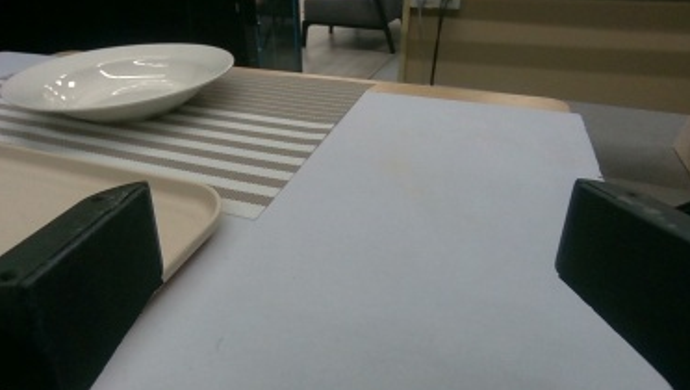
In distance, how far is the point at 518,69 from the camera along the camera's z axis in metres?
1.46

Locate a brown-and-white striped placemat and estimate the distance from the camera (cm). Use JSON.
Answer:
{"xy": [243, 134], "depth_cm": 35.4}

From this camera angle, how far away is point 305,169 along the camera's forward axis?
0.994ft

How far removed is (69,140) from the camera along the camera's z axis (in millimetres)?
345

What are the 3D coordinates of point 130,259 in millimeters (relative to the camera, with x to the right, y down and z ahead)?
(-41, 12, 75)

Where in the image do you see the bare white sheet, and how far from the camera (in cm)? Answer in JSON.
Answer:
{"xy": [438, 238], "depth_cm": 23.6}

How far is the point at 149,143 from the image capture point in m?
0.34

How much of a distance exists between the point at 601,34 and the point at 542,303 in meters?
1.46

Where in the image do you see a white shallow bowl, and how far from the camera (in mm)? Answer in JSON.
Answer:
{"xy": [117, 78], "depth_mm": 449}

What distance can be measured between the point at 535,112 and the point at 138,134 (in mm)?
370

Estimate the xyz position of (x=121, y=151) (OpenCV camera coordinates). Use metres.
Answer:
(-0.186, -0.036, 0.328)

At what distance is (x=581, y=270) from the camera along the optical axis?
0.09 metres

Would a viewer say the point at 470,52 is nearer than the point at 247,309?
No

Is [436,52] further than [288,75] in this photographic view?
Yes

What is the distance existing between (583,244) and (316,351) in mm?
121

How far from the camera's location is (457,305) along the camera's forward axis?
0.633ft

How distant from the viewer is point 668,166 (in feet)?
5.75

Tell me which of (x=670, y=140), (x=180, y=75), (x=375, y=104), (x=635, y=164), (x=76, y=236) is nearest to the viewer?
(x=76, y=236)

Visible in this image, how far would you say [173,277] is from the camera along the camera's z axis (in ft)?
0.69

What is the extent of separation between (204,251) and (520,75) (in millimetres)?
1495

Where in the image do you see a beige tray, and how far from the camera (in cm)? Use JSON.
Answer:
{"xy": [49, 190], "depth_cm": 27.1}
